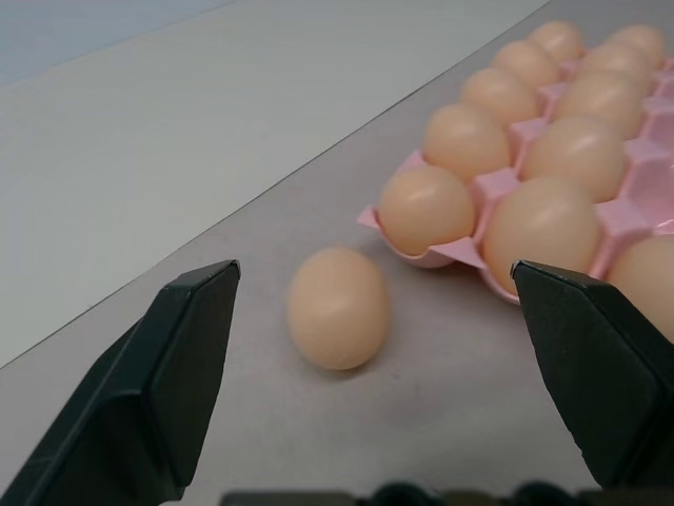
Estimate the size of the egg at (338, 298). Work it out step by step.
Real size ≈ 4.5 cm
Endpoints: (338, 248), (338, 369)
Size in pixels = 369 - 248 = 121 px
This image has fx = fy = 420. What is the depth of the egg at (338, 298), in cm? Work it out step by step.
Depth = focal length * real size / size in pixels = 420 * 4.5 / 121 = 15.6 cm
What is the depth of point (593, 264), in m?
0.15
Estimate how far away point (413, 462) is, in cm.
13.3
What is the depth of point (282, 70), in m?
0.40
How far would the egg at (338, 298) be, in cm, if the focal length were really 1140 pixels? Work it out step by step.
Depth = focal length * real size / size in pixels = 1140 * 4.5 / 121 = 42.4 cm
